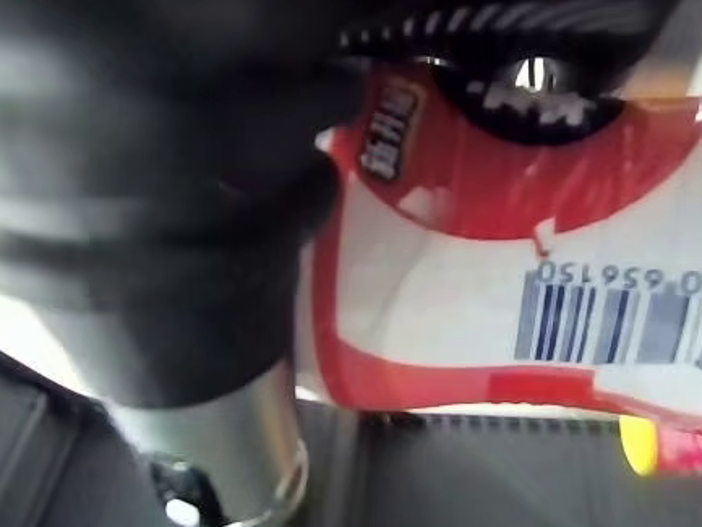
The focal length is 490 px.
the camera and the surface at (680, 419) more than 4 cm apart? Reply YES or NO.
YES

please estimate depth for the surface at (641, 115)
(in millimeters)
Approximately 74 mm

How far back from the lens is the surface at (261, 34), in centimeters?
Approximately 4.8 cm

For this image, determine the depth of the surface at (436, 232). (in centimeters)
Approximately 7.7 cm

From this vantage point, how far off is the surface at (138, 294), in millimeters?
Approximately 57 mm

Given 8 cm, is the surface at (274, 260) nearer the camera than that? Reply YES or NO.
YES

